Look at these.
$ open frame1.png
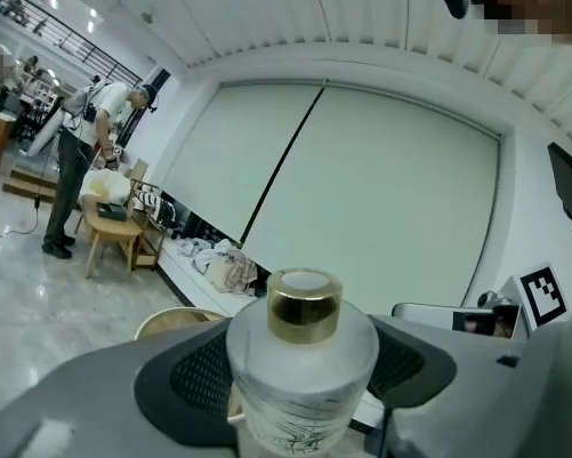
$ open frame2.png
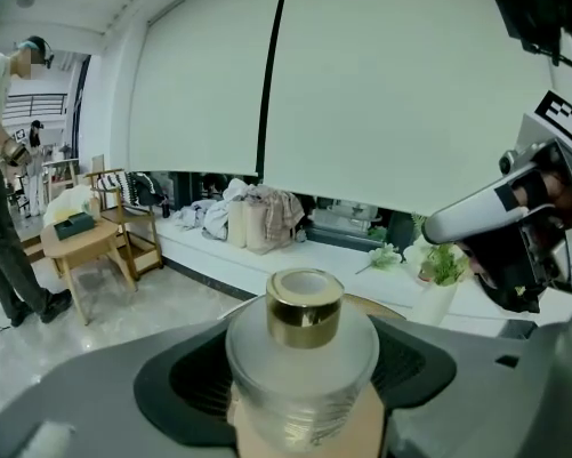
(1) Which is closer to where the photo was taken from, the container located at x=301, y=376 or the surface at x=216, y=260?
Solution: The container located at x=301, y=376.
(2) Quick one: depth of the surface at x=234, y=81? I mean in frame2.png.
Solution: 87 cm.
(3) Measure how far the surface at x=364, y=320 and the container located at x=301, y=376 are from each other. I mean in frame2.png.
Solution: 5 cm.
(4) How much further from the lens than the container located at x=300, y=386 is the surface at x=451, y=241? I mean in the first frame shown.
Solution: 83 cm.
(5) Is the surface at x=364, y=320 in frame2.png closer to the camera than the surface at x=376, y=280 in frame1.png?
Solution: Yep.
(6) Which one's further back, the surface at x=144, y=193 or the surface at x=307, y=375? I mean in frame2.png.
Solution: The surface at x=144, y=193.
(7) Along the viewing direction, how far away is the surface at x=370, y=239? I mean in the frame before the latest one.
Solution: 113 cm.
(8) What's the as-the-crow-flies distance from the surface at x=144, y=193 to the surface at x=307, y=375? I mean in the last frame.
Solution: 142 cm.
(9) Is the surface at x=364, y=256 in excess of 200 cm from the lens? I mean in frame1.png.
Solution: Nope.
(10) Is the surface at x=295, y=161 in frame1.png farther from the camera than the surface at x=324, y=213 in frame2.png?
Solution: Yep.
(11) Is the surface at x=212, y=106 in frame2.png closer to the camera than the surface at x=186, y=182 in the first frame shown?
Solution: Yep.
